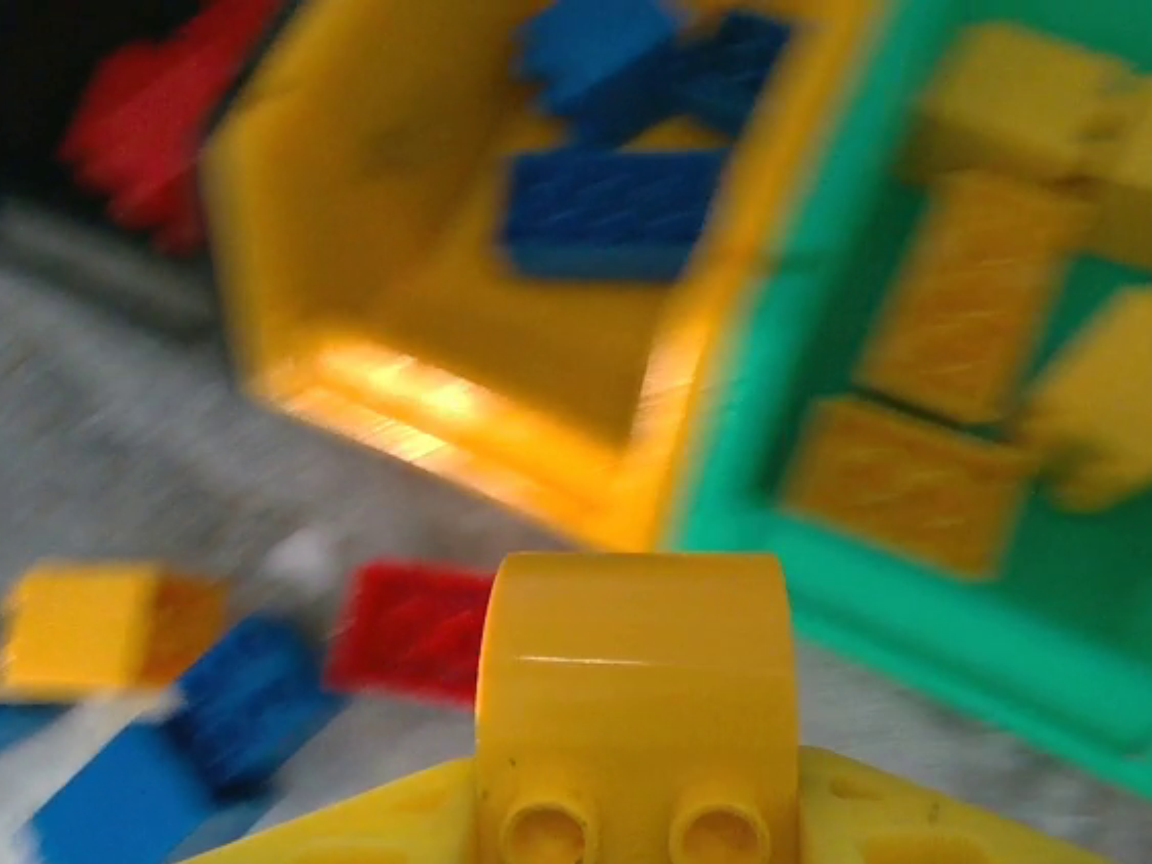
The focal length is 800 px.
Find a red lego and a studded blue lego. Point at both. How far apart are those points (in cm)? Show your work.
Red lego: at (414, 615), depth: about 20.2 cm
Studded blue lego: at (602, 56), depth: about 22.3 cm
Offset in the image plane: about 16.0 cm
Depth offset = 22.3 - 20.2 = 2.1 cm
Straight-line distance = sqrt(offset in the image plane^2 + depth offset^2) = sqrt(16.0^2 + 2.1^2) = 16.1 cm
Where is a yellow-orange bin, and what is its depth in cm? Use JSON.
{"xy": [365, 301], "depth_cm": 21.8}
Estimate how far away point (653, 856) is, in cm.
7.5
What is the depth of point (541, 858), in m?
0.074
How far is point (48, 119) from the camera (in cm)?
24.1
